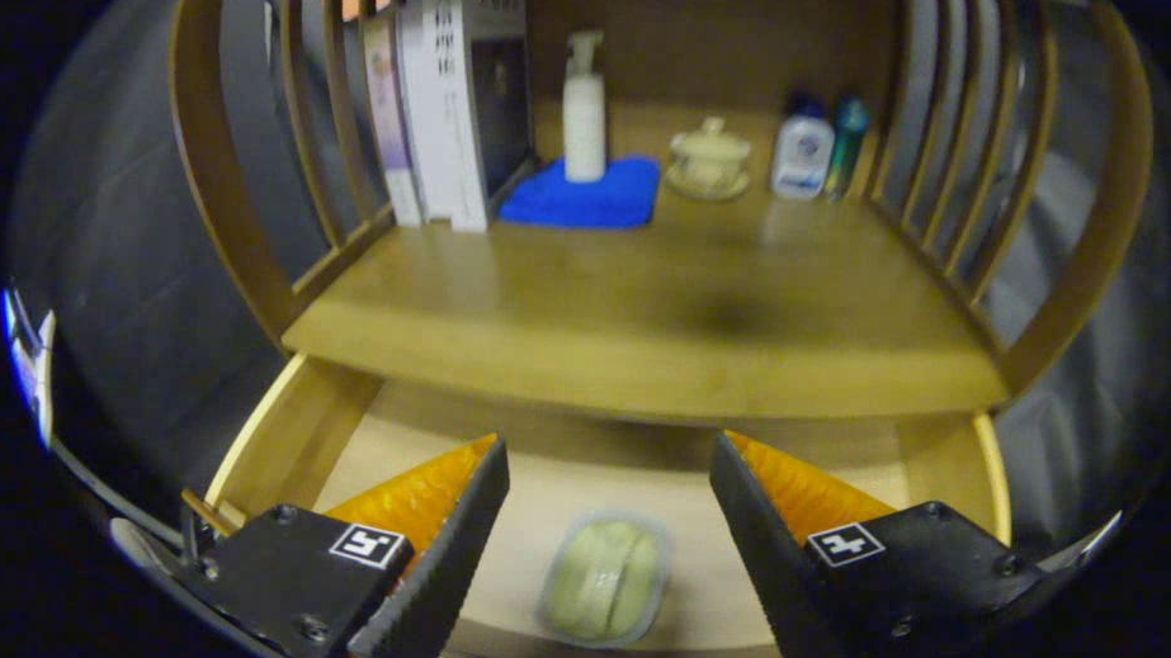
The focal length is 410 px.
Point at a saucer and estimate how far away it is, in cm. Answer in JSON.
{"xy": [709, 193], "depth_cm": 38.6}
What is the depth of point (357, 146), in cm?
29.2
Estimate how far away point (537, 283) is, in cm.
27.3
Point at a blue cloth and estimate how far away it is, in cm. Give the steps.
Location: (580, 195)
Edge pixels: (511, 193), (655, 193)
Apparent size = 655 - 511 = 144 px
True size ≈ 12.7 cm
Depth = focal length * true size / apparent size = 410 * 12.7 / 144 = 36.2 cm
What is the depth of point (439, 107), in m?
0.28
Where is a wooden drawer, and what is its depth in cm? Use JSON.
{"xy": [294, 441], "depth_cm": 20.7}
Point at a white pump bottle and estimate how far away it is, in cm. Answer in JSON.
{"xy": [584, 110], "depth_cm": 39.0}
